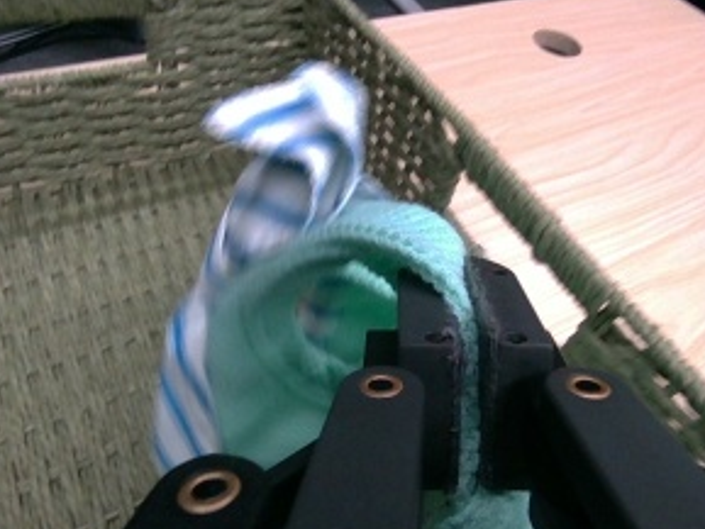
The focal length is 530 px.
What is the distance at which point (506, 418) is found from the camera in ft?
0.256

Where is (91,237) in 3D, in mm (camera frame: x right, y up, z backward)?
(-139, 14, -298)

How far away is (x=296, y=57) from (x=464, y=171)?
0.159 m

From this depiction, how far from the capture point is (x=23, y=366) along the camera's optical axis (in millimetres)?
252

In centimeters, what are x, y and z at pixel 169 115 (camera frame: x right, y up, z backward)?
(-10.4, 8.6, -31.7)

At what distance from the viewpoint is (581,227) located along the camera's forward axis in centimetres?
34.7

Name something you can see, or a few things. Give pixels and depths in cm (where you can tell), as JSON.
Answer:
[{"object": "mint-green cloth", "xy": [291, 342]}, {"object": "bare tabletop", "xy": [679, 196], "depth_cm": 38.0}, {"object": "striped cloth", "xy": [286, 159]}]

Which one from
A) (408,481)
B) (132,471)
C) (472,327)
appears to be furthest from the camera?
(132,471)

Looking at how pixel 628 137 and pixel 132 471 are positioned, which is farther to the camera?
pixel 628 137

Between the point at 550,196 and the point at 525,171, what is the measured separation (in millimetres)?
27

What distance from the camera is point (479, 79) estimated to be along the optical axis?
446 millimetres

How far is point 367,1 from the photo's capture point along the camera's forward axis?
1.896m

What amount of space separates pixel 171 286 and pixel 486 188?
172mm

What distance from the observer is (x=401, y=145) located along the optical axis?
253mm

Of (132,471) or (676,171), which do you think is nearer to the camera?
(132,471)

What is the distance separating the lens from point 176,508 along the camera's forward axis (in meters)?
0.056

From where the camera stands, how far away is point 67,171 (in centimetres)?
31.3

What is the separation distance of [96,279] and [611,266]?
0.987 ft
